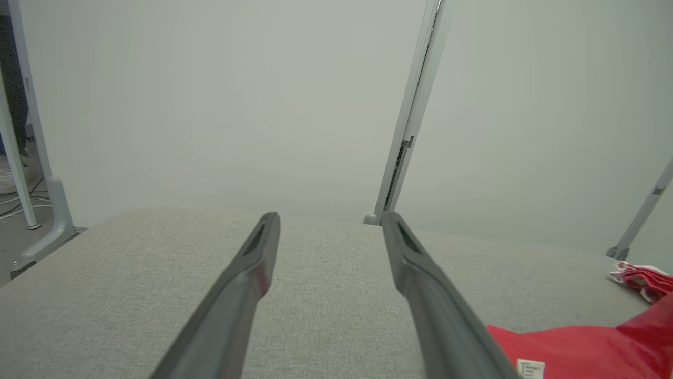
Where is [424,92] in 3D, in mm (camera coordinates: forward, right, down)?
(697, 241, -244)

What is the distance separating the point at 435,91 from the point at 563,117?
41.0 cm

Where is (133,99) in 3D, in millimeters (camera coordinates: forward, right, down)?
(650, -519, -215)

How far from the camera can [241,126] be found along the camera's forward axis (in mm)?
696

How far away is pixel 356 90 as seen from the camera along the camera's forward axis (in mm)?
680

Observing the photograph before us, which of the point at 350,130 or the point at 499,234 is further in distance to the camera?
the point at 499,234

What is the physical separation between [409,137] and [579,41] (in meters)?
0.516

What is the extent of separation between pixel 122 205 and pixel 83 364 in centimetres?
73.3

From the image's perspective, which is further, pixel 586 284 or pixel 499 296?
pixel 586 284

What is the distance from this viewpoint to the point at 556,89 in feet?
2.329

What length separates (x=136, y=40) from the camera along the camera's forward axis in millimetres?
599

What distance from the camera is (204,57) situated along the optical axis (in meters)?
0.626

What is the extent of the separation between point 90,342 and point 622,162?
1307mm

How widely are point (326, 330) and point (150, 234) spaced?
11.04 inches

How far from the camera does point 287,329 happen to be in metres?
0.239

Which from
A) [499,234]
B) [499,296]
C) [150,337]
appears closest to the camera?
[150,337]

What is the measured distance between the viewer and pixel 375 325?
25.6 centimetres

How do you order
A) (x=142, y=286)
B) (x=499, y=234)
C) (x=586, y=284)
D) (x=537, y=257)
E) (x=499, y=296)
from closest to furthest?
(x=142, y=286), (x=499, y=296), (x=586, y=284), (x=537, y=257), (x=499, y=234)

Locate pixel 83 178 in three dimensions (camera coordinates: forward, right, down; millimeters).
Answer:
(721, -729, -15)

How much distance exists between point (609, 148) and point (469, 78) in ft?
1.785

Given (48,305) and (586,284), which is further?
(586,284)

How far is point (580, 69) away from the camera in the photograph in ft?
2.262

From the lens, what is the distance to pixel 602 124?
75.3 cm
